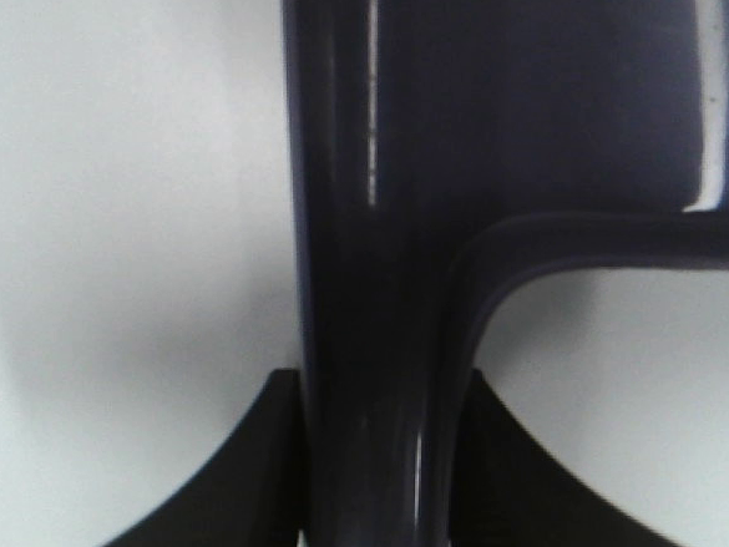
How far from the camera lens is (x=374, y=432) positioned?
0.419ft

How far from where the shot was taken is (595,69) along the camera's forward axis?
114 millimetres

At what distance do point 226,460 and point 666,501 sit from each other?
0.11m

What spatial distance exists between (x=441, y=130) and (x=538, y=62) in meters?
0.02

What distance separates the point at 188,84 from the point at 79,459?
8.2 centimetres

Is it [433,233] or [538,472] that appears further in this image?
[433,233]

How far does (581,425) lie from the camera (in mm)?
137

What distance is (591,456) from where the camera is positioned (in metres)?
0.14

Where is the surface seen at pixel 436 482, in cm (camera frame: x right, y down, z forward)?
(1.4, 4.1, 12.4)

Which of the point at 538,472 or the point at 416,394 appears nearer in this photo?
the point at 538,472

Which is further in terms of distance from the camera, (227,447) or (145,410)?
(145,410)

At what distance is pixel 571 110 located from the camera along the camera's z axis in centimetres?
11.6

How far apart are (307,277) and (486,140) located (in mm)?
44

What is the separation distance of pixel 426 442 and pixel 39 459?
81 mm

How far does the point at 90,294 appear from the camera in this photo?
118 mm

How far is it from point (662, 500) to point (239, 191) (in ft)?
0.39

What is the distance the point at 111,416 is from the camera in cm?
12.8

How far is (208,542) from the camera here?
0.07 m

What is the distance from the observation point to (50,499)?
0.14 m

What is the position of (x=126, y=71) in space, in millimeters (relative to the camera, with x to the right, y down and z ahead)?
(-40, -34, 103)

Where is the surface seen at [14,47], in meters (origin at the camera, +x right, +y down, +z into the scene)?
(-0.057, -0.037, 0.101)
